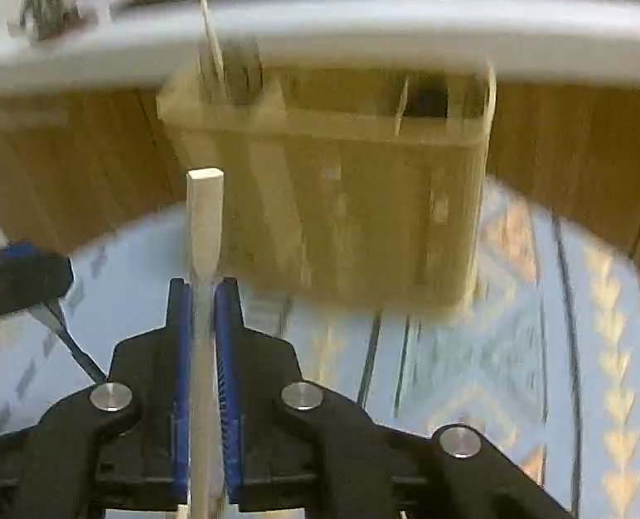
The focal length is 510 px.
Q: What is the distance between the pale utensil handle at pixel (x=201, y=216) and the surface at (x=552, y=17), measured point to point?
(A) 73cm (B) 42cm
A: (B) 42cm
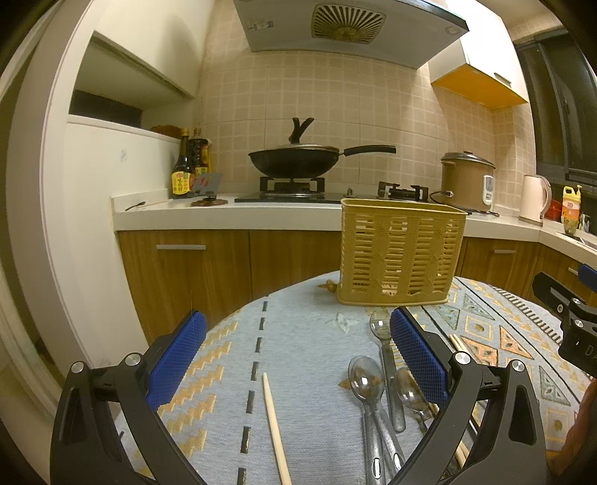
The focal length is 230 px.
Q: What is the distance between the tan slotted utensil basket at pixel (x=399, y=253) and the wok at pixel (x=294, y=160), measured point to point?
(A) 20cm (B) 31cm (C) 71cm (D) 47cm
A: (D) 47cm
